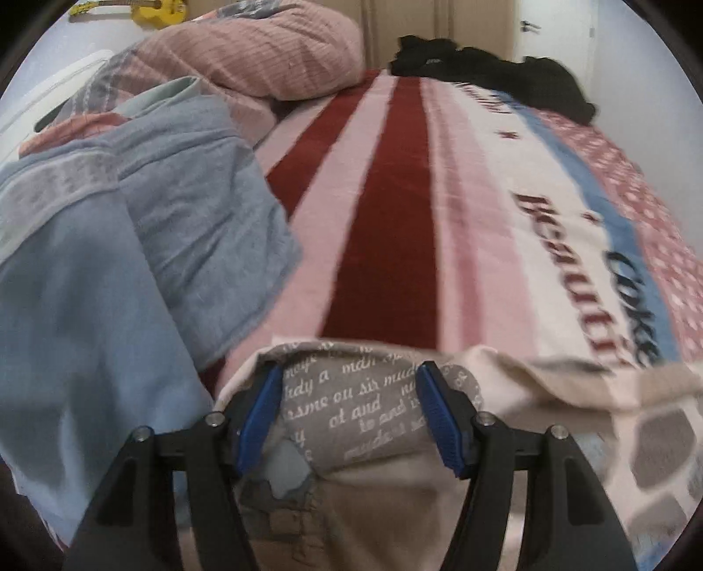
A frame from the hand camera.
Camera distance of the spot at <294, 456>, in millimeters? around 110 mm
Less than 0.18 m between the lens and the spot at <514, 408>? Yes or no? yes
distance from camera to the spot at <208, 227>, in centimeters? around 17.7 cm
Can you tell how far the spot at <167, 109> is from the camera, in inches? around 5.6 in
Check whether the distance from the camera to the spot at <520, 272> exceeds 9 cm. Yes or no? yes
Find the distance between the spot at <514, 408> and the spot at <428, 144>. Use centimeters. around 32.4 cm
